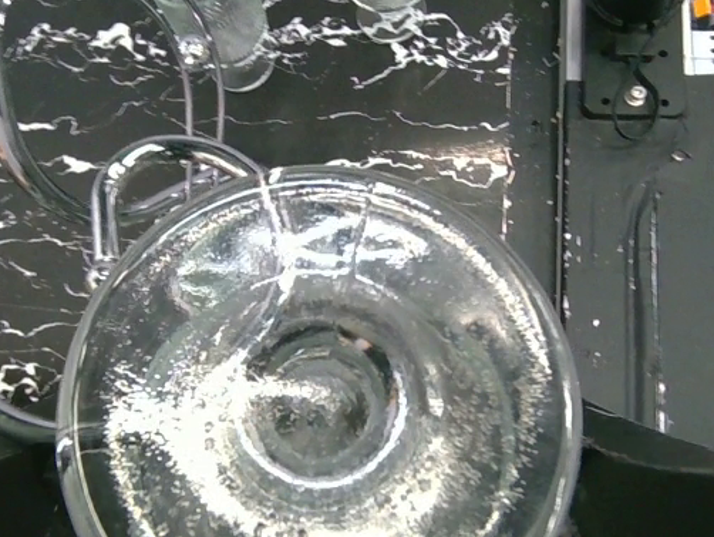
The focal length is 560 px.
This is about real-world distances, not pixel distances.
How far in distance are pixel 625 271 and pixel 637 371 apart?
0.226 feet

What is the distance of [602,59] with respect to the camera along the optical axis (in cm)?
42.5

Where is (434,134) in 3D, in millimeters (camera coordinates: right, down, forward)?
(60, -104, 437)

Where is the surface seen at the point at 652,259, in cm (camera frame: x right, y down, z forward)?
(20.5, -0.6, 39.5)

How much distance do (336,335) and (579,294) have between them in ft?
1.21

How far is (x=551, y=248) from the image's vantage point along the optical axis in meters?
0.41

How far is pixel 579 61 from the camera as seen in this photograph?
43.4 centimetres

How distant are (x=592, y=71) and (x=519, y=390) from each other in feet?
1.40

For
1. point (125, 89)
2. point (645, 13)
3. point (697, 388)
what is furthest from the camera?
point (125, 89)

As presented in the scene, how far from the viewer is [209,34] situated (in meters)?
0.39

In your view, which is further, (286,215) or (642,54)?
(642,54)

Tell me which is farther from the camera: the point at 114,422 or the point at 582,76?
the point at 582,76

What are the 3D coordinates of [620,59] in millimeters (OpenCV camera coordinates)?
(197, -156, 422)

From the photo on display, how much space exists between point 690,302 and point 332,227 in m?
0.39

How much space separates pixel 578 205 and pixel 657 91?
0.336ft

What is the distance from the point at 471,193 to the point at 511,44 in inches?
5.43

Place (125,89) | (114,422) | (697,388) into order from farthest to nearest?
(125,89)
(697,388)
(114,422)

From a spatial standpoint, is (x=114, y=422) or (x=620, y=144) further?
(x=620, y=144)

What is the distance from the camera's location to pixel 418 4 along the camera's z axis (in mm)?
426

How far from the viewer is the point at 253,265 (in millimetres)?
67

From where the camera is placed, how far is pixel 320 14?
47.3cm

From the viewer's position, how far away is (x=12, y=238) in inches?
17.99

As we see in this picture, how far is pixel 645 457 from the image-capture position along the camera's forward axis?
6.8 centimetres
